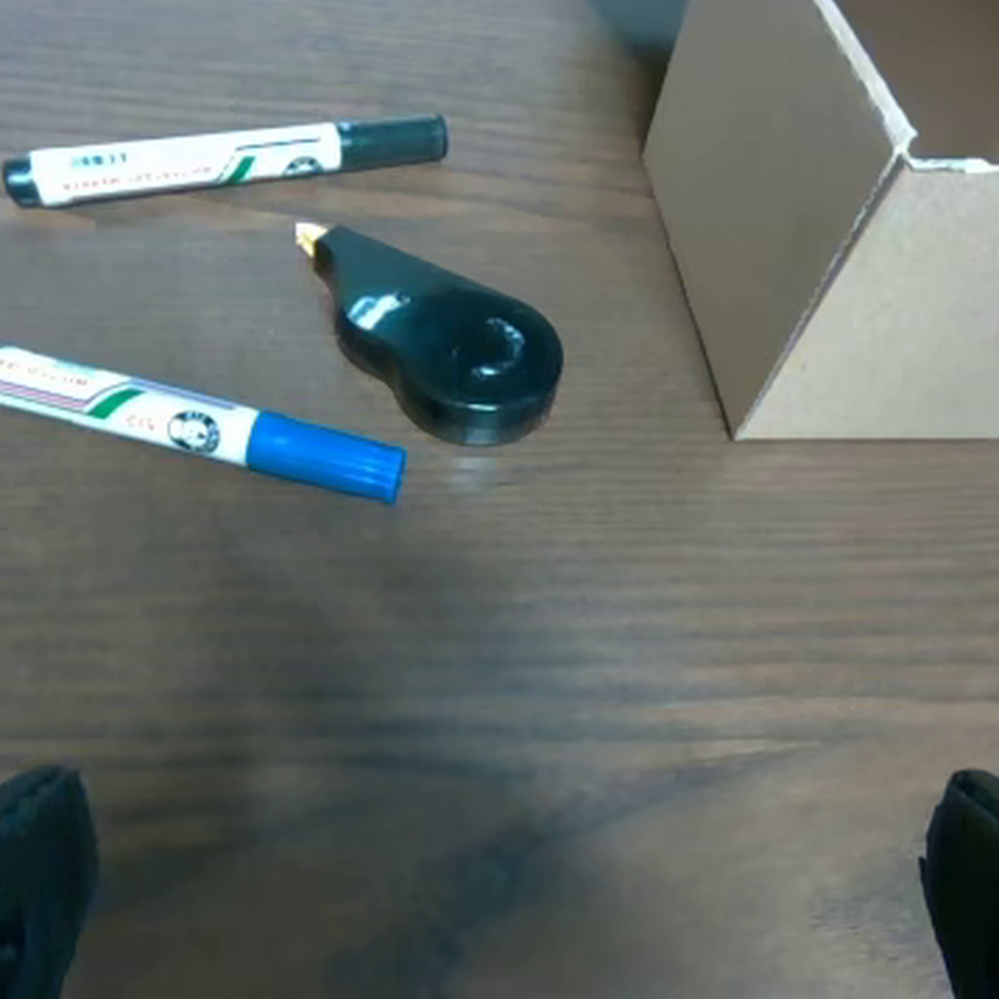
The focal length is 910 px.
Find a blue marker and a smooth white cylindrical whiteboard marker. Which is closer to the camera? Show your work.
Blue marker: at (101, 400), depth ≈ 22.6 cm
Smooth white cylindrical whiteboard marker: at (59, 177), depth ≈ 26.9 cm
Depths: 22.6 < 26.9
Closer to the camera: blue marker
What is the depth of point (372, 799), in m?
0.197
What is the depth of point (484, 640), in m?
0.221
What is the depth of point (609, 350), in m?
0.280
